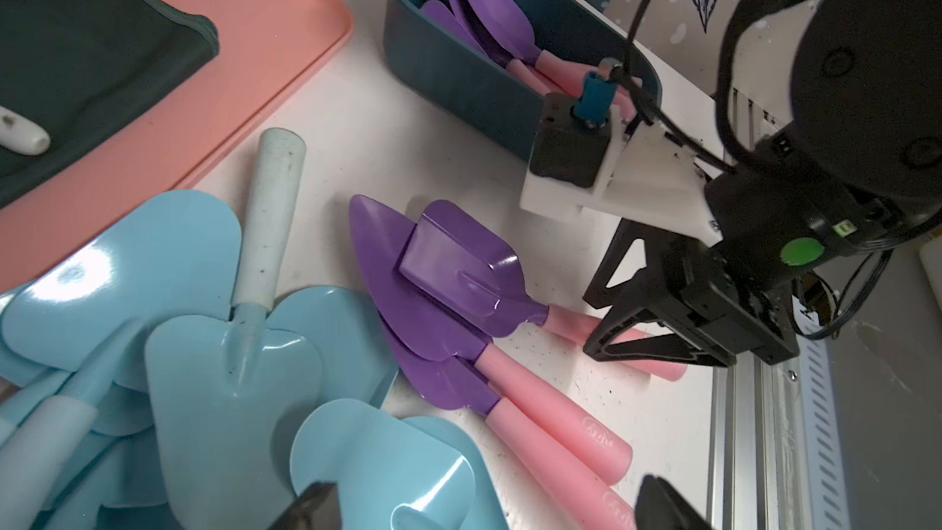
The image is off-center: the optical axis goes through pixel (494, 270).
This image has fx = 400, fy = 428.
Output the position of the purple shovel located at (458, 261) minus the position of the fingertips, along camera axes x right, y down, z forward, in inches.
=> (-0.8, -2.1, 6.2)
